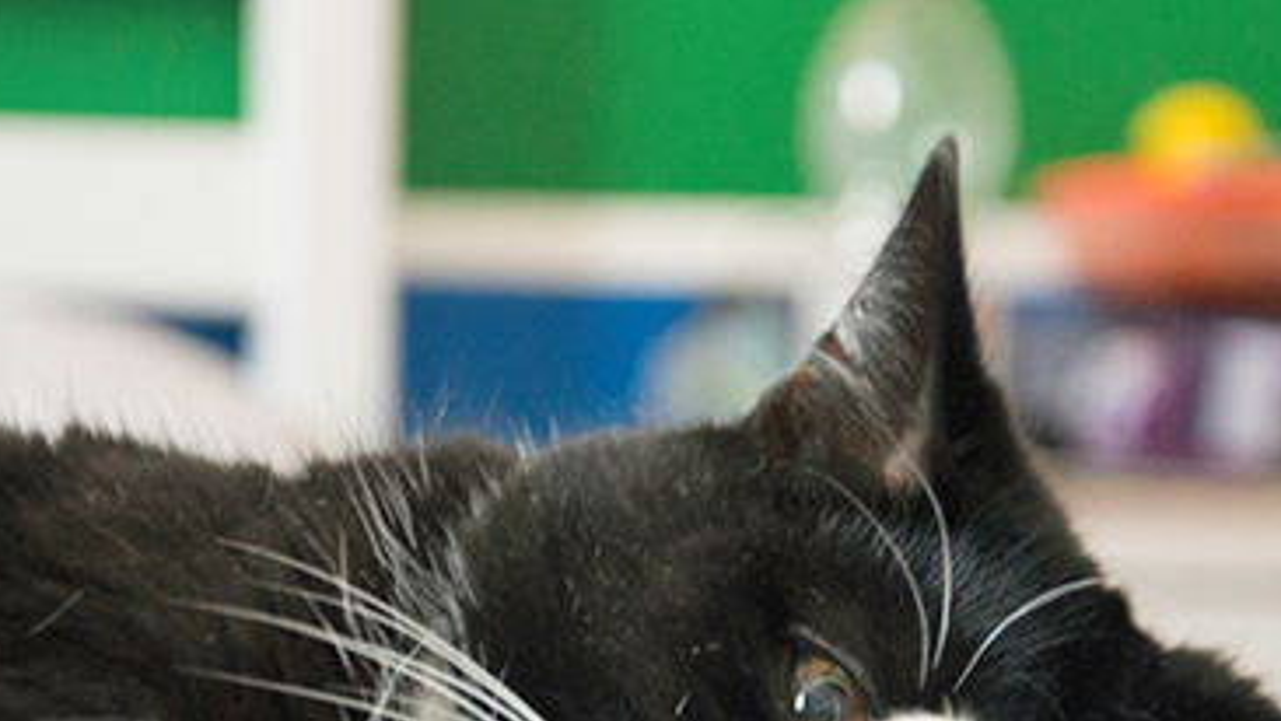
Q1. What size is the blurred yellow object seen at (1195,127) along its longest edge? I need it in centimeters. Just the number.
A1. 6

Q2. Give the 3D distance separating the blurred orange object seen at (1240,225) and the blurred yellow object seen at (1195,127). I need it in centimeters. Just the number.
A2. 5

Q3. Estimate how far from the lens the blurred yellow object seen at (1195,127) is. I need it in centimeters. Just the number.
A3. 131

